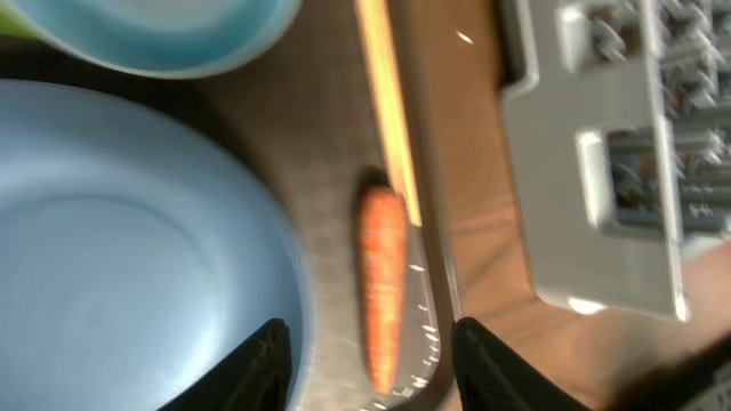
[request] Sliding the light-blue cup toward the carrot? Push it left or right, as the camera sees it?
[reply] Right
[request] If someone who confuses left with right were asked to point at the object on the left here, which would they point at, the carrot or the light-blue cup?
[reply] The carrot
